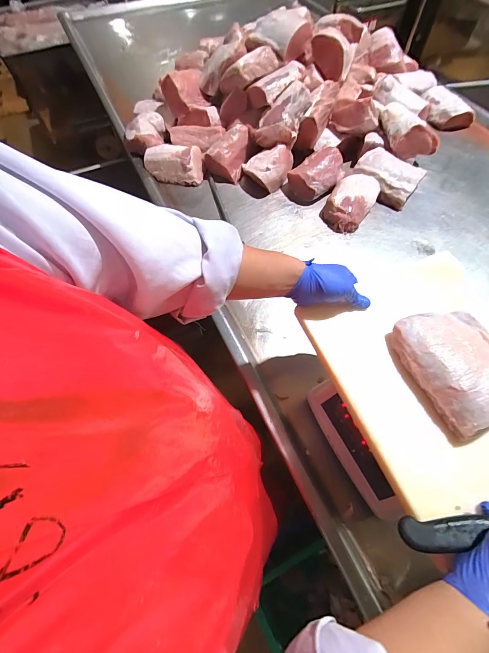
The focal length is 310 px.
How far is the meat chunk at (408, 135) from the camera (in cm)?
88.2
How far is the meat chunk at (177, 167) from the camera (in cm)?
89.9
